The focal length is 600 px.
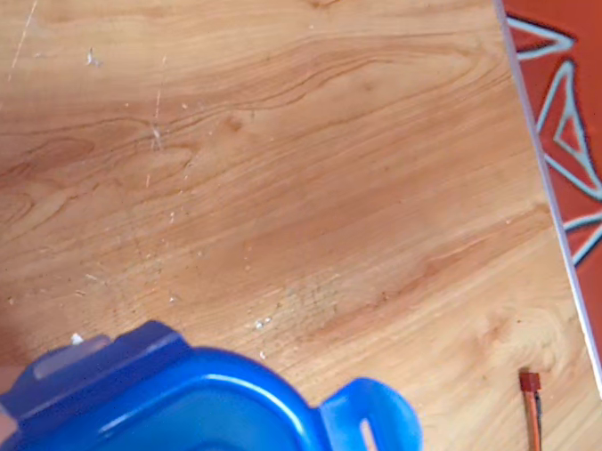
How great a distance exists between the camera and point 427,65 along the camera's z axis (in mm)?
426

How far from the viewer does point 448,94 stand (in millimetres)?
436

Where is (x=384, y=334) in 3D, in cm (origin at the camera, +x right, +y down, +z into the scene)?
(4.3, 5.9, 36.1)

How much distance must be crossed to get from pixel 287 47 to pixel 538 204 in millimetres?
239

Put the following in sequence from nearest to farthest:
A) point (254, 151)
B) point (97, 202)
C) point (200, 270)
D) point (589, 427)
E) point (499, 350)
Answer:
1. point (97, 202)
2. point (200, 270)
3. point (254, 151)
4. point (499, 350)
5. point (589, 427)

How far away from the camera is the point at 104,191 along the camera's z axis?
0.828 feet

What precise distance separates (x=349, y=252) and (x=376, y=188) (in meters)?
0.04

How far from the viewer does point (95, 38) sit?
0.26 meters

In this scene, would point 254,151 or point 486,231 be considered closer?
point 254,151

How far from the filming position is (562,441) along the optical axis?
1.528 ft

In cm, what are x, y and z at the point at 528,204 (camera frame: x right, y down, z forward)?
(15.1, -1.1, 48.2)

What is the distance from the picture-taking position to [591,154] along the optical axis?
0.57 m

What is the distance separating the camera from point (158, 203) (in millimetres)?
271

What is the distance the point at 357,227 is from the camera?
0.36 metres

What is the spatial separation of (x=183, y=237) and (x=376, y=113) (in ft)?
0.52

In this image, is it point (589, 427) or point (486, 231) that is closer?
point (486, 231)

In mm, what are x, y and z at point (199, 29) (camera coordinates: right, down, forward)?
(-53, -91, 303)

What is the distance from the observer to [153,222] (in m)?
0.27

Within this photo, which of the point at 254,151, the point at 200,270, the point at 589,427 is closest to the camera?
the point at 200,270

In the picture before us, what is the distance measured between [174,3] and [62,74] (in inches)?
2.89

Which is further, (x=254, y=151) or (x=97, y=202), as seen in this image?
(x=254, y=151)

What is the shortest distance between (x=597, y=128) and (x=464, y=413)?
0.893ft

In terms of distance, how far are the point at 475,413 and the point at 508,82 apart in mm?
222
